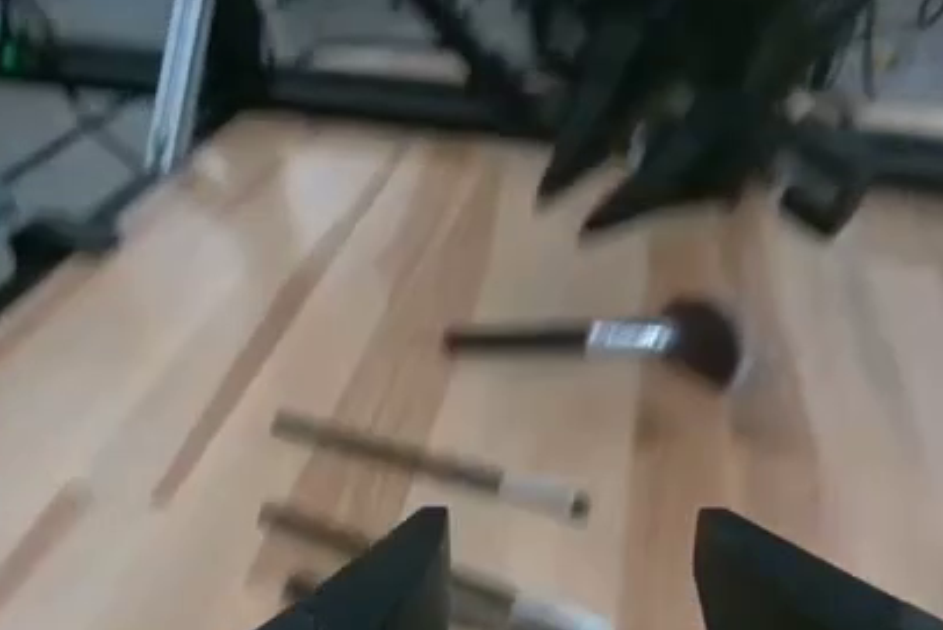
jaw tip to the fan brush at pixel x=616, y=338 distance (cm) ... 28.4
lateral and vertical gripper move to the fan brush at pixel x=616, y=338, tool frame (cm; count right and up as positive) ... [4.6, -4.9]
